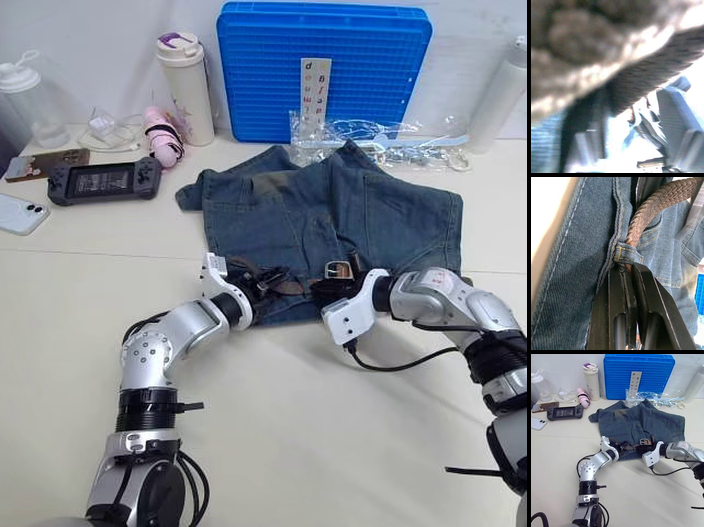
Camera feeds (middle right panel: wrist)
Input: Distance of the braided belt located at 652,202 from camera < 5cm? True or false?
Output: False
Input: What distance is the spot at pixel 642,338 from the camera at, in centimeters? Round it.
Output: 6cm
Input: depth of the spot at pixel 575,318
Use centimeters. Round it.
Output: 8cm
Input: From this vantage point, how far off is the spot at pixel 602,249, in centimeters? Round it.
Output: 9cm
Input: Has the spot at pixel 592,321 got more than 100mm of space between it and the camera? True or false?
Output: False
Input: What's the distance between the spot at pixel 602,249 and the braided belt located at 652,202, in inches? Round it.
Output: 2in
